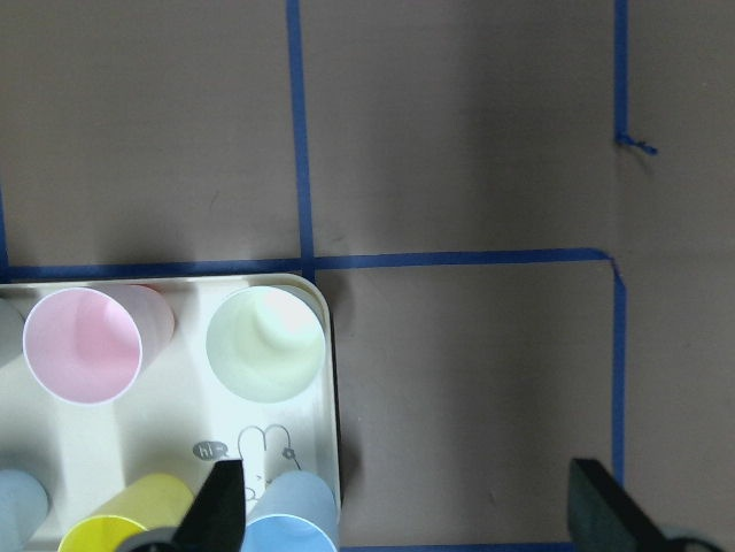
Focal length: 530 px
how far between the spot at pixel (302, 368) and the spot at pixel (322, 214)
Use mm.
About 118 mm
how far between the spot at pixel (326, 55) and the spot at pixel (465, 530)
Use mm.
About 389 mm
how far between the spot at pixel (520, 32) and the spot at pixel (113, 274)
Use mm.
About 358 mm
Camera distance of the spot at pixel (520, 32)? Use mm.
About 391 mm
